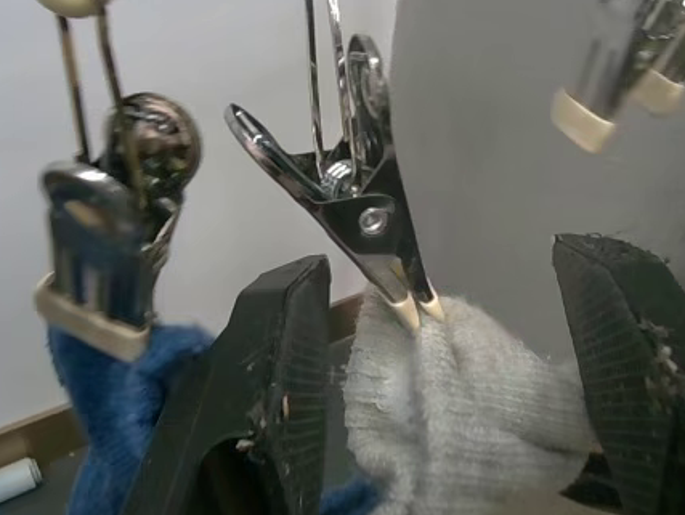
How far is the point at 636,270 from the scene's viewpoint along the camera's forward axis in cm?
8.2

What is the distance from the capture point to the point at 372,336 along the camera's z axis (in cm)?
12.2

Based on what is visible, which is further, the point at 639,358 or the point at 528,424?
the point at 528,424

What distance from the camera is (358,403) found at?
116mm

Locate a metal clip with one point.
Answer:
(363, 202)

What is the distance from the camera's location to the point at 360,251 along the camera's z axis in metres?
0.12

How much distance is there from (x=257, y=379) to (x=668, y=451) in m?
0.05

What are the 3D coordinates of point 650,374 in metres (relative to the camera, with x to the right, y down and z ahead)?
(0.035, 0.013, 0.069)

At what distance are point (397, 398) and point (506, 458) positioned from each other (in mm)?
21

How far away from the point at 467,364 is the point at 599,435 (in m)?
0.03

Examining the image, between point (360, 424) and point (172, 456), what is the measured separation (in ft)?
0.17

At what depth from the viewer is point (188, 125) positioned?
0.461ft

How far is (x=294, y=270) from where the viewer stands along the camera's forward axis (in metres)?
0.10

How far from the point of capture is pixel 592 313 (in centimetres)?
8.9

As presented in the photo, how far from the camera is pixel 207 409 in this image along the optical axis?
0.237 feet

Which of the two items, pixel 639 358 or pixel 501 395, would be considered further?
pixel 501 395

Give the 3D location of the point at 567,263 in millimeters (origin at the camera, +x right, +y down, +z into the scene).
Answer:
(36, 1, 100)
